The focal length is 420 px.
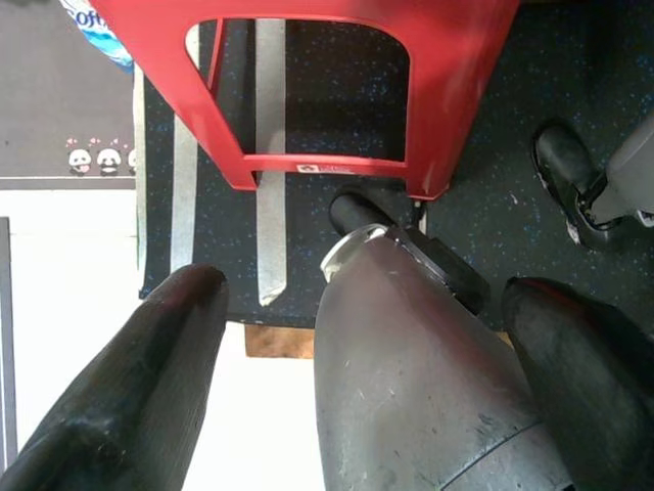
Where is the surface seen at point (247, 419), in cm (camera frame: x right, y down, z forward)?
(-13.4, 29.0, 69.2)

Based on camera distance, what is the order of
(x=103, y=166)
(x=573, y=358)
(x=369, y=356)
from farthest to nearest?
(x=103, y=166)
(x=369, y=356)
(x=573, y=358)

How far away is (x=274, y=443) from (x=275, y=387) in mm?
95

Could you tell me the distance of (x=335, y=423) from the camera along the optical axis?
13.5 centimetres

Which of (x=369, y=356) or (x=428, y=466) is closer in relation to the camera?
(x=428, y=466)

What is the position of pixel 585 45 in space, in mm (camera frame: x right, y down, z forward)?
(374, -295, 578)

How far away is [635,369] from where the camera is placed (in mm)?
61

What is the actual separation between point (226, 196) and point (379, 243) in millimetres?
418

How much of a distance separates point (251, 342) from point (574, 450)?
62.5 centimetres

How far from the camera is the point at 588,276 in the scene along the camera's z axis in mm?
600

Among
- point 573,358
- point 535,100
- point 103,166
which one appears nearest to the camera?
point 573,358

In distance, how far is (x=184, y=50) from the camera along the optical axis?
0.937 feet

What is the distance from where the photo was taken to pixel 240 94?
2.043ft

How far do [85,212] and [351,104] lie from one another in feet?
1.735

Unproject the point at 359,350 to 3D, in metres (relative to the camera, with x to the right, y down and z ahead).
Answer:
(0.012, 0.037, 0.150)

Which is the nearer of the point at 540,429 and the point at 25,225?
the point at 540,429

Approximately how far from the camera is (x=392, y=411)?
11.4 cm

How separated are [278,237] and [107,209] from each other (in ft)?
1.172

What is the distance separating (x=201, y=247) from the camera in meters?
0.641

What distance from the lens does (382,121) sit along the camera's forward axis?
606 millimetres

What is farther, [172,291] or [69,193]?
[69,193]

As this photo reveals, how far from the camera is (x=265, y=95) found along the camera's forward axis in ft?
2.039

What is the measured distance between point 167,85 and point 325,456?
0.318 m
